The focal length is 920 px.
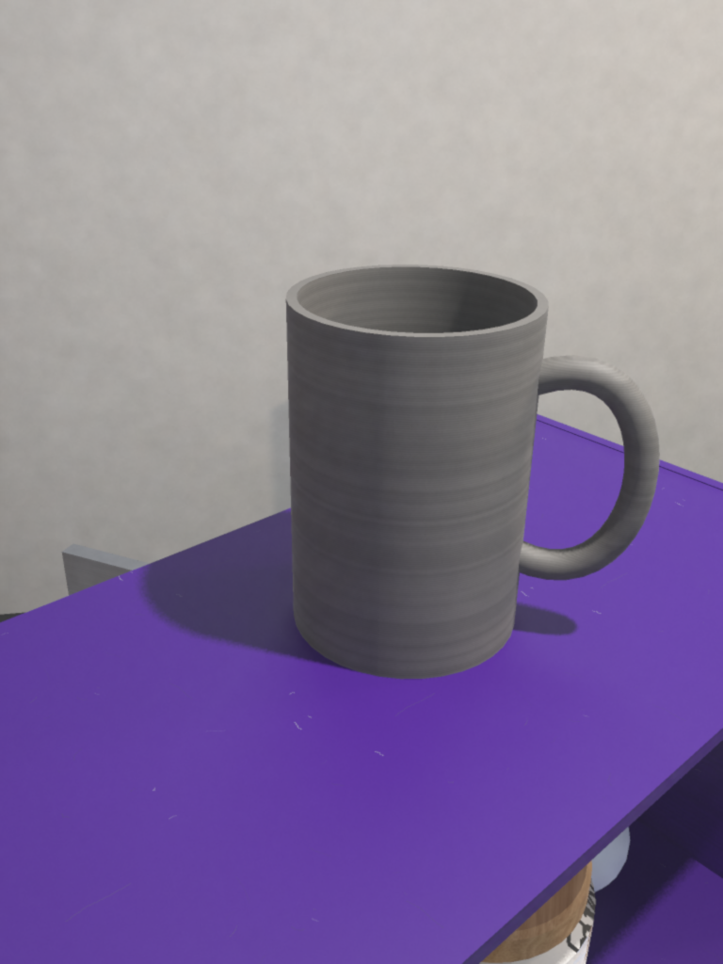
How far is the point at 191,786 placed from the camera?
23.8cm

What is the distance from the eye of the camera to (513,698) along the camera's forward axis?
0.886 ft

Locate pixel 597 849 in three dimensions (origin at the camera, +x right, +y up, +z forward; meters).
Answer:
(0.058, -0.091, 0.226)

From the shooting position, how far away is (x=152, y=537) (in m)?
2.545

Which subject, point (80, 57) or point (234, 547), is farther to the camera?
point (80, 57)

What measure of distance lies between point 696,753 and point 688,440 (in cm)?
260.0

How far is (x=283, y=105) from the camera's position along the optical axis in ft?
6.893

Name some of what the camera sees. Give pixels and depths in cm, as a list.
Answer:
- mug [431, 462]: 24.5 cm

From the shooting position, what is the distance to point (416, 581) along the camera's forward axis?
0.262m

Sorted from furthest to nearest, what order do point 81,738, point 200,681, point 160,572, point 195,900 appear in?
point 160,572 → point 200,681 → point 81,738 → point 195,900

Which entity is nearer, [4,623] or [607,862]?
[4,623]

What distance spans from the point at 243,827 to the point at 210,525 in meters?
2.366

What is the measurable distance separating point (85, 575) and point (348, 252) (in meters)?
1.438

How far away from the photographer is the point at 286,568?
0.332 metres

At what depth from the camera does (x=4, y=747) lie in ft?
0.819

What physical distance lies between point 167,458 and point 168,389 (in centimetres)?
19.8

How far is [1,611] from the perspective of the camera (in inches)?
101.24

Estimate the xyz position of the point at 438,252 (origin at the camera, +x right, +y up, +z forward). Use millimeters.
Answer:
(194, 579, 2316)
